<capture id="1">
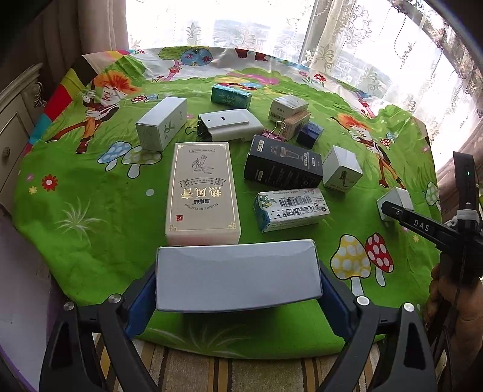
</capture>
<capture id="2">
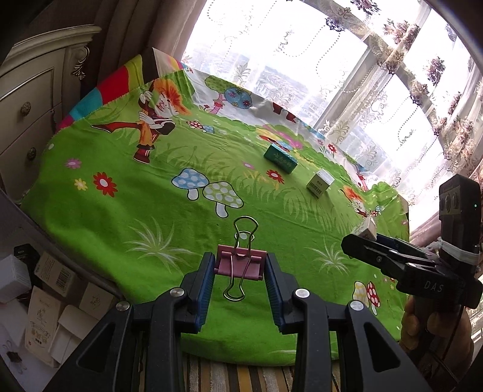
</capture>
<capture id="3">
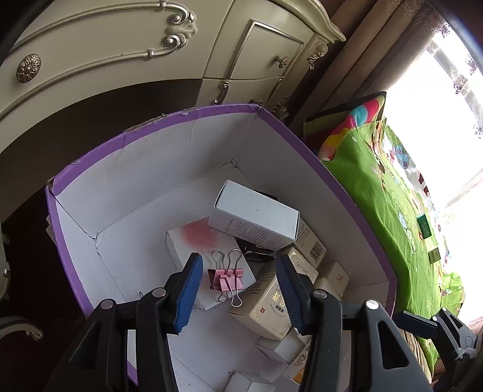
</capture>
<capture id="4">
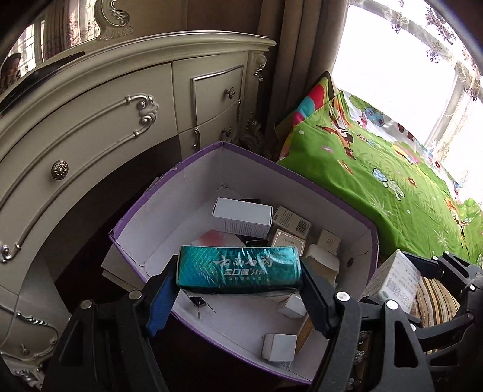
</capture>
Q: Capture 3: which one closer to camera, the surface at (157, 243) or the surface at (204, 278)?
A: the surface at (204, 278)
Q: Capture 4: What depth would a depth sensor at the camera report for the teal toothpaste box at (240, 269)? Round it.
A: 4 inches
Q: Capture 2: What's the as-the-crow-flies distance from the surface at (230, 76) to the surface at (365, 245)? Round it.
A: 25 inches
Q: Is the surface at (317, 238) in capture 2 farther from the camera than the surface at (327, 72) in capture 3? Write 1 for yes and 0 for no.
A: 0
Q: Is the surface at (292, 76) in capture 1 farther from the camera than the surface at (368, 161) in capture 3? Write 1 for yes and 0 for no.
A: 1
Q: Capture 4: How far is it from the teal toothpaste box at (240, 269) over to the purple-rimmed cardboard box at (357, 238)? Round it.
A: 10 inches
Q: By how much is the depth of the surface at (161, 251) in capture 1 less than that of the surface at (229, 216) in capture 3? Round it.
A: 3 inches
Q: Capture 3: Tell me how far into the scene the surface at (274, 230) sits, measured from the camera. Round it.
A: 7 inches
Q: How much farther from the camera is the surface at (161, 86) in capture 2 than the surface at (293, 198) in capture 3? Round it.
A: 3 inches
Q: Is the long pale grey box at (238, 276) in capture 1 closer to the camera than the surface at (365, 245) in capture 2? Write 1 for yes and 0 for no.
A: 1
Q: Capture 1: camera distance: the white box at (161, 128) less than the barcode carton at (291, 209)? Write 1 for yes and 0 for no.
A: 0
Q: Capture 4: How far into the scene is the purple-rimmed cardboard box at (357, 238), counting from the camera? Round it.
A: 11 inches
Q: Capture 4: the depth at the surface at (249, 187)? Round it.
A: 14 inches
